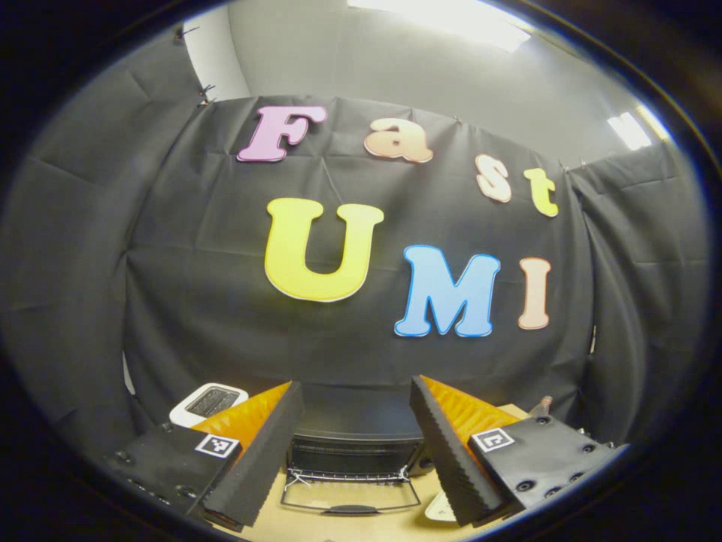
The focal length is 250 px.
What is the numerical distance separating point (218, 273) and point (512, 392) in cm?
118.3

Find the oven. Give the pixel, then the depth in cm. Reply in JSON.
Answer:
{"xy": [348, 444], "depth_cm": 32.3}

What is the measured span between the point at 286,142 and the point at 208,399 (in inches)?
36.82

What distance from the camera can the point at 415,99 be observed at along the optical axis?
2.684ft

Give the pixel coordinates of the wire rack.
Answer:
(338,478)

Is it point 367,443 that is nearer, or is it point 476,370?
point 367,443

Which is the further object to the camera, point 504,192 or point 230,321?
point 504,192

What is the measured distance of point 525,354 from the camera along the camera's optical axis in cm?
71.8

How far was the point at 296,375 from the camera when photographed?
642mm

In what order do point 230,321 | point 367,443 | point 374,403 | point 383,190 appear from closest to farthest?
point 367,443 < point 374,403 < point 230,321 < point 383,190

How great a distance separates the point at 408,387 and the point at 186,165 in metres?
1.194

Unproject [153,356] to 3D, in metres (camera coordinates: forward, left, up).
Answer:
(0.539, 0.701, -0.328)

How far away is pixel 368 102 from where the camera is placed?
2.541 feet

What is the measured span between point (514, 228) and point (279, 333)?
0.918 m

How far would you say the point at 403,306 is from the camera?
0.705 meters

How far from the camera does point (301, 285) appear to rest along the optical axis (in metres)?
0.661

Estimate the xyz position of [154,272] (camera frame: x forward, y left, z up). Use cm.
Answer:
(56.8, 66.8, 0.1)

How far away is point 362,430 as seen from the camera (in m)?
0.356

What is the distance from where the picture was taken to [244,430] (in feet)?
0.255
